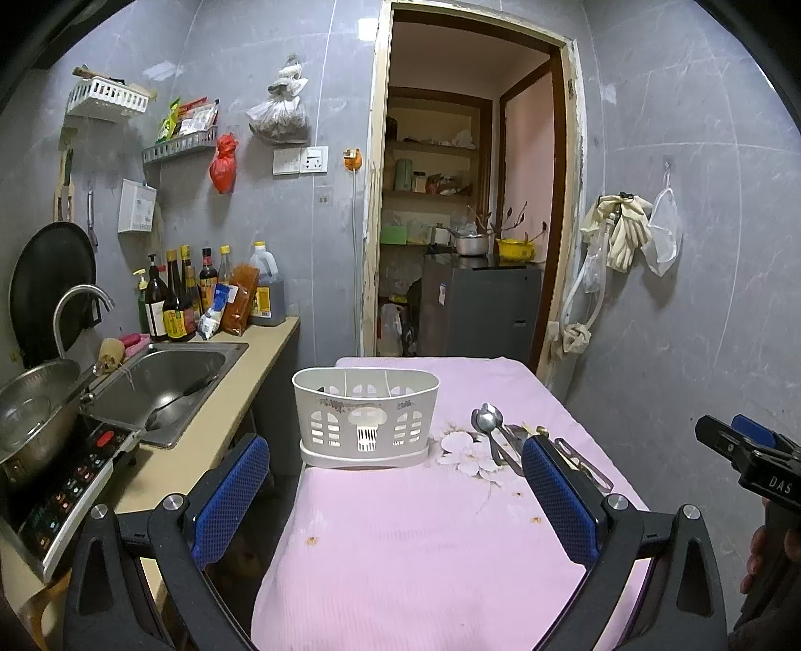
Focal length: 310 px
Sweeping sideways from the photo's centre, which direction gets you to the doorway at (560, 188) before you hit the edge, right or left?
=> right
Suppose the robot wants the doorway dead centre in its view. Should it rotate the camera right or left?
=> right
